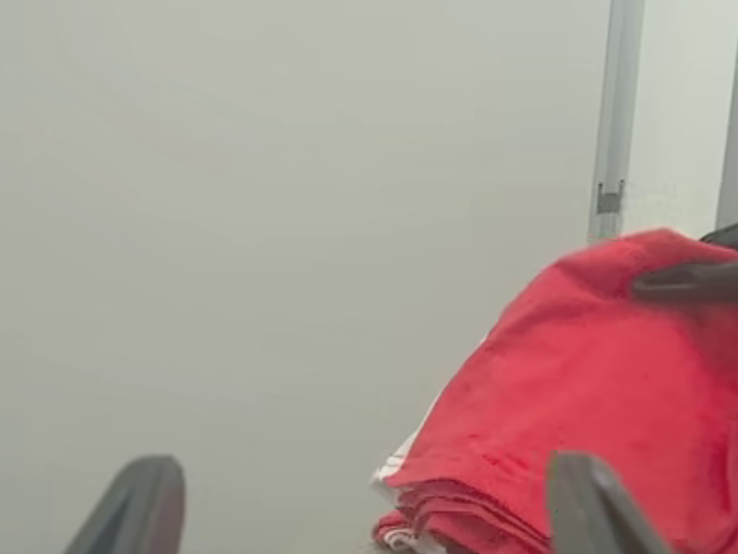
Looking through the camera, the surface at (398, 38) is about 30.3 inches away.
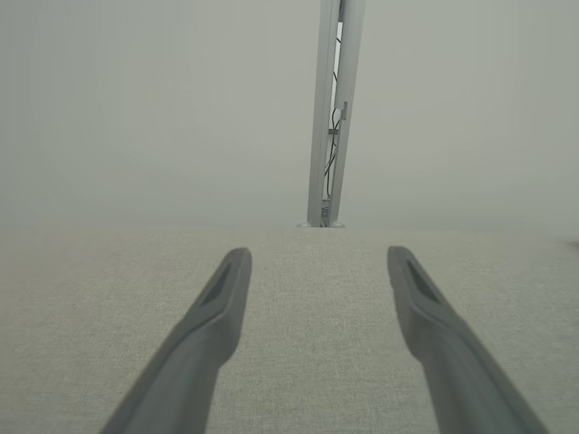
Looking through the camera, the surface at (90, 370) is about 9.6 inches away.
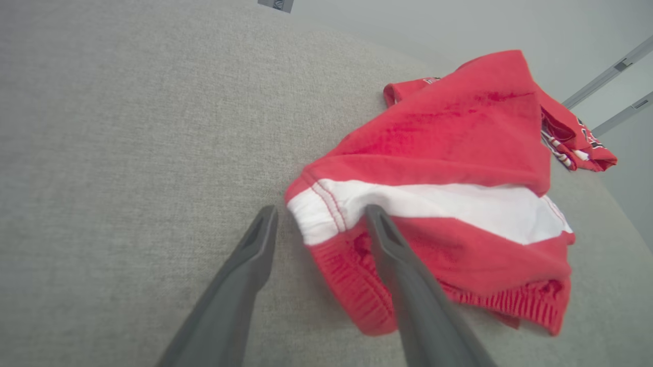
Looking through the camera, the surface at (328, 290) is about 5.1 inches away.
